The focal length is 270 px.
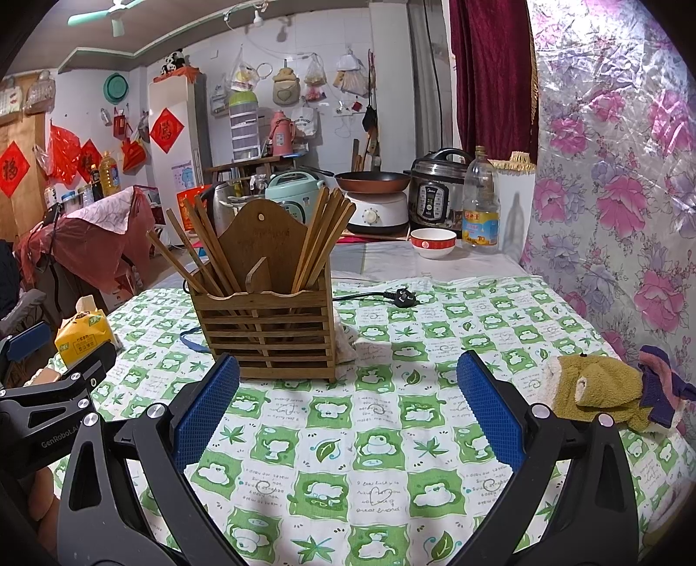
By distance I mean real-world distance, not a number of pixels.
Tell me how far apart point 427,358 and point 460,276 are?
11.30 inches

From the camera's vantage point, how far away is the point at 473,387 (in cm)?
8.3

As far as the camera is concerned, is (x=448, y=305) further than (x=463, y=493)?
Yes

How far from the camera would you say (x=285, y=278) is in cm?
29.7

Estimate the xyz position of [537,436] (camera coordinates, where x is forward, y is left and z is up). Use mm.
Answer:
(45, -47, -39)

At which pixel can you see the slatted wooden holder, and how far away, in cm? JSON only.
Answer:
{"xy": [268, 331], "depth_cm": 26.1}

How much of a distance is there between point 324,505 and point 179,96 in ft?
9.005

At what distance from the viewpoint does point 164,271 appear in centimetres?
187.7

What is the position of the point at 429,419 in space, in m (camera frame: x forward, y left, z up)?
(0.225, -0.078, -0.135)

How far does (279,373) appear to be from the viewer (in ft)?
0.926

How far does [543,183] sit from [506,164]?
245 millimetres

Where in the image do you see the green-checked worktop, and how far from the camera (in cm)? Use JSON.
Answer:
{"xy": [374, 470], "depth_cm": 17.9}

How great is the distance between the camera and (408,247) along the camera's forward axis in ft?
2.471

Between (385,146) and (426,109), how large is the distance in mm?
512

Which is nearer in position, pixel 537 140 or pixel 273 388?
pixel 273 388

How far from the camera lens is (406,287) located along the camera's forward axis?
0.487 metres

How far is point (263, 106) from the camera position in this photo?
6.446 feet

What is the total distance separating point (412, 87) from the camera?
173.9 centimetres
